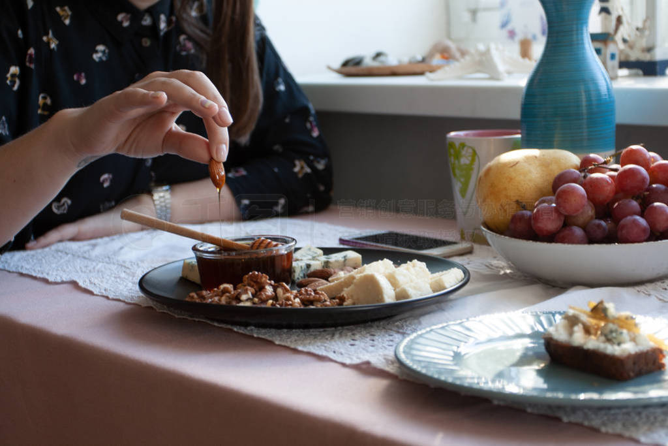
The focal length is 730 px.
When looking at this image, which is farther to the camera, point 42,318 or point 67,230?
point 67,230

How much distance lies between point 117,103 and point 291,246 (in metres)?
0.29

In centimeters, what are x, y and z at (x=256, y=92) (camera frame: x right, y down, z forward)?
(-16, -27, 150)

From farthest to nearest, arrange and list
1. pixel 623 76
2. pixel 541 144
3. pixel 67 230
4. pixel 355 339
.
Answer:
1. pixel 623 76
2. pixel 67 230
3. pixel 541 144
4. pixel 355 339

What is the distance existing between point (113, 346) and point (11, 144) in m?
0.45

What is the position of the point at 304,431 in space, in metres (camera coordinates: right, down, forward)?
(-0.02, 0.15, 0.54)

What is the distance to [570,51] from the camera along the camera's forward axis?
999 millimetres

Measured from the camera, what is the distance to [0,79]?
50.1 inches

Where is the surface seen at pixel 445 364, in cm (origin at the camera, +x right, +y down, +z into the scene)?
(9, 11, 57)

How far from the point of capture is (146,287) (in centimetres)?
83

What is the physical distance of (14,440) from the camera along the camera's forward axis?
83 cm

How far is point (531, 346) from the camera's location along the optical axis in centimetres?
61

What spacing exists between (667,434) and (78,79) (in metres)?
1.22

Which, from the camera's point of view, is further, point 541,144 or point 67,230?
point 67,230

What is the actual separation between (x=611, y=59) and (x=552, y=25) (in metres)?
0.53

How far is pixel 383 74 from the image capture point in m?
1.92

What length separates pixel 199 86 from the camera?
0.93 meters

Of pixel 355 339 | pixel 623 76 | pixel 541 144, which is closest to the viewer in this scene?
pixel 355 339

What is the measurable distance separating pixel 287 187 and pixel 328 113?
1.82ft

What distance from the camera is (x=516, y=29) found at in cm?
241

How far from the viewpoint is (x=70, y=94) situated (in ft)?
4.52

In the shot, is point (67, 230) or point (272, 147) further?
point (272, 147)

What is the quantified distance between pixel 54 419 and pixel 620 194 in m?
0.67
